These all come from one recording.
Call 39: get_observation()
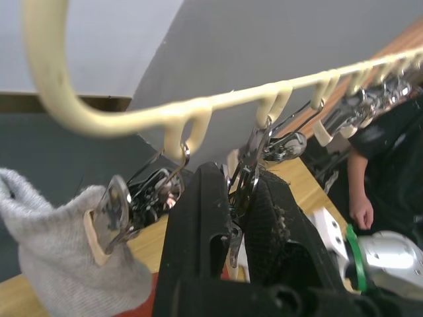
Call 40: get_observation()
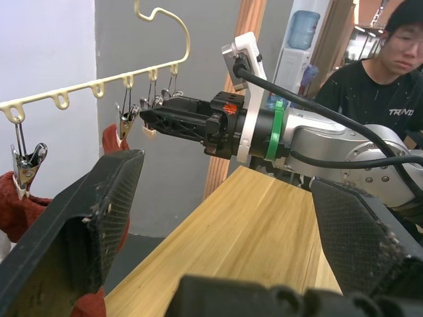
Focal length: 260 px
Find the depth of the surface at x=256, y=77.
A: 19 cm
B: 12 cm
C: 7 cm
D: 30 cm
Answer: A
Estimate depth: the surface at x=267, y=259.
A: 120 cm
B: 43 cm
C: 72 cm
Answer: B
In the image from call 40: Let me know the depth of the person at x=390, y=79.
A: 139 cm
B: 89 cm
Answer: B
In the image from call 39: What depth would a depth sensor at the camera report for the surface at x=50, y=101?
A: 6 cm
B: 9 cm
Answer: A
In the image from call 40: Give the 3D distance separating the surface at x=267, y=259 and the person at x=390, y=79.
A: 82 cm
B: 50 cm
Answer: A
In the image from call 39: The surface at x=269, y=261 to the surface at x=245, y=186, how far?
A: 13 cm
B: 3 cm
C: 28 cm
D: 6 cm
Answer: B
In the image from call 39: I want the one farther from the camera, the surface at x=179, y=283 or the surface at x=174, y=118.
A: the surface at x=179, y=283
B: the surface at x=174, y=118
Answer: B
